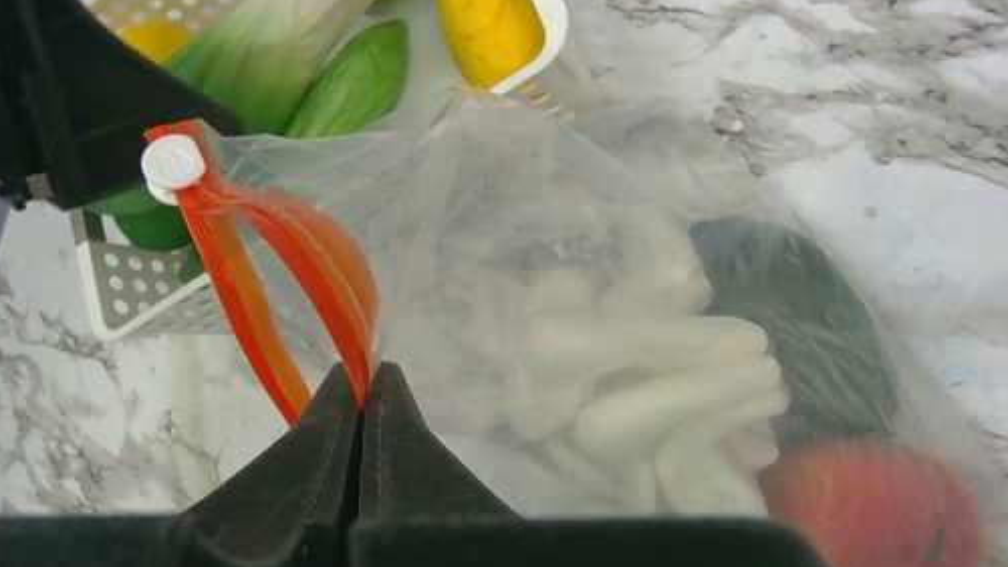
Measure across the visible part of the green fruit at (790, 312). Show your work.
True size ≈ 10.1 cm
Edge pixels: (713, 220), (889, 429)
Size in pixels = √((889 - 713)² + (429 - 220)²) = 273 px
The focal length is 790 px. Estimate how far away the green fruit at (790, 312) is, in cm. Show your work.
Distance from the camera = focal length × true size / size in pixels = 790 × 10.1 / 273 = 29.2 cm
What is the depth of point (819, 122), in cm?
32.7
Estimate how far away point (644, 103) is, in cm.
36.8
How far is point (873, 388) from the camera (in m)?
0.277
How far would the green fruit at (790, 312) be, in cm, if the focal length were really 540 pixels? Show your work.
Distance from the camera = focal length × true size / size in pixels = 540 × 10.1 / 273 = 20.0 cm
